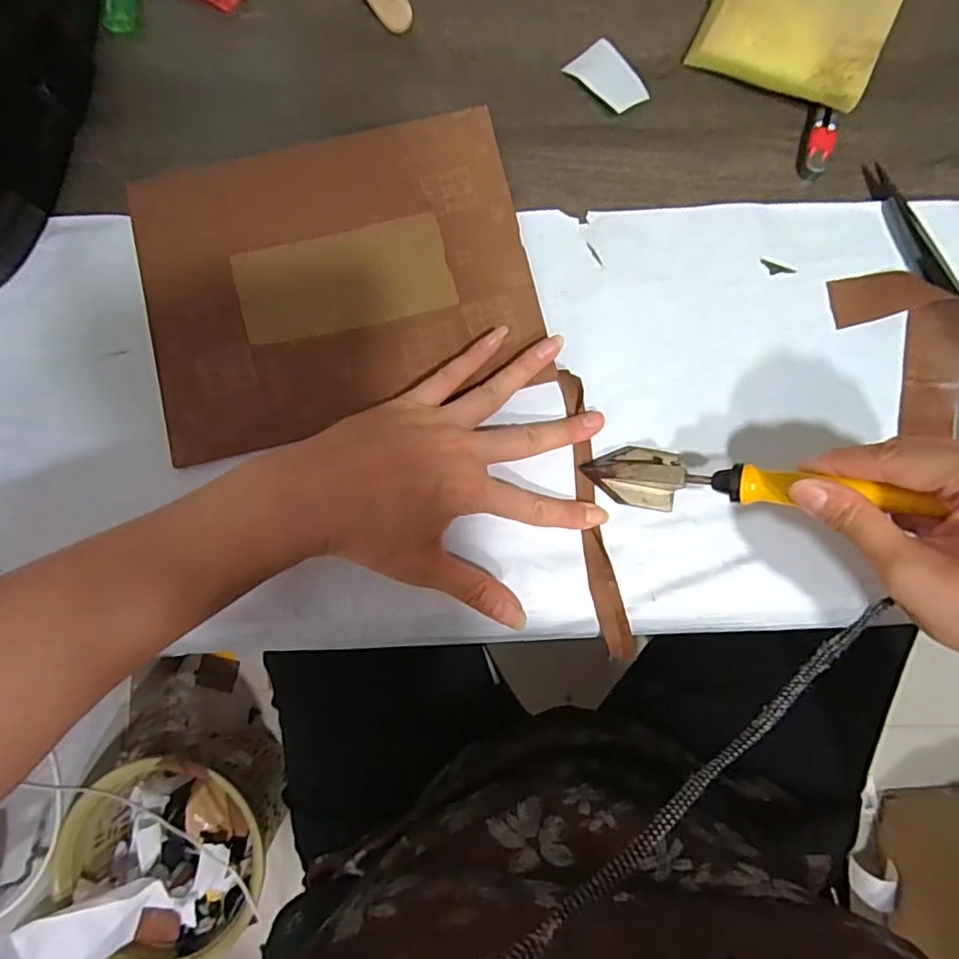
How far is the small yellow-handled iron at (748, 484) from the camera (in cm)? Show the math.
Edge pixels: (582, 465), (938, 519)
Real size across the line of sight: about 19.0 cm
Size in pixels = sqrt((938 - 582)^2 + (519 - 465)^2) = 360 px
Focal length: about 590 px
Depth = focal length * real size / size in pixels = 590 * 19.0 / 360 = 31.1 cm
